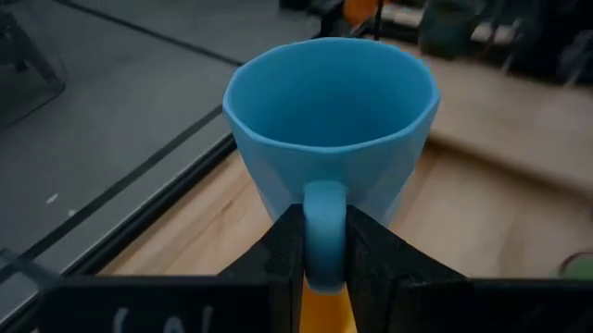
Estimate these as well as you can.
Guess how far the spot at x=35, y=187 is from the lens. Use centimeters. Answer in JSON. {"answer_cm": 161.1}
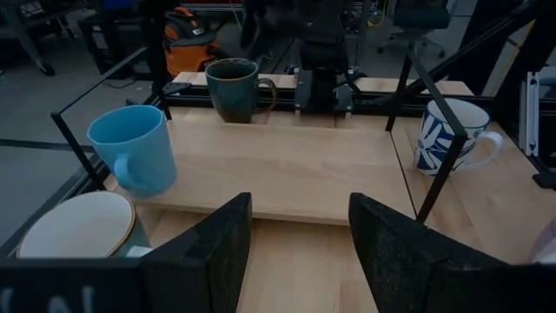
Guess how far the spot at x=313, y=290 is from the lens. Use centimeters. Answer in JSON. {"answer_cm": 32.5}
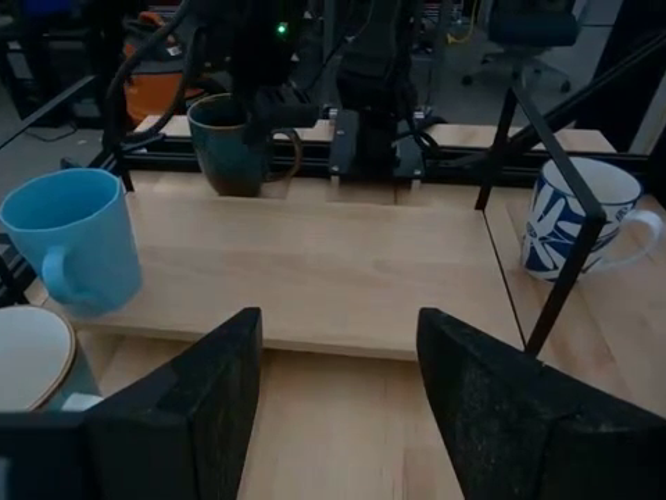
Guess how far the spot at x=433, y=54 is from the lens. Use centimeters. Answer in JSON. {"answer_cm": 331.1}
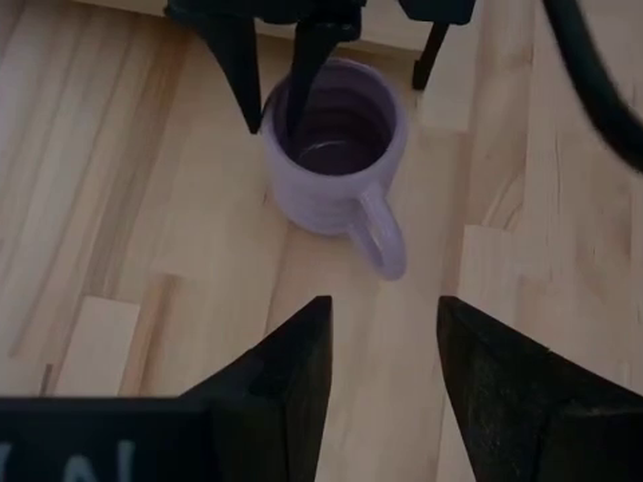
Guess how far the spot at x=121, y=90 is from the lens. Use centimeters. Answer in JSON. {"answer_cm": 36.8}
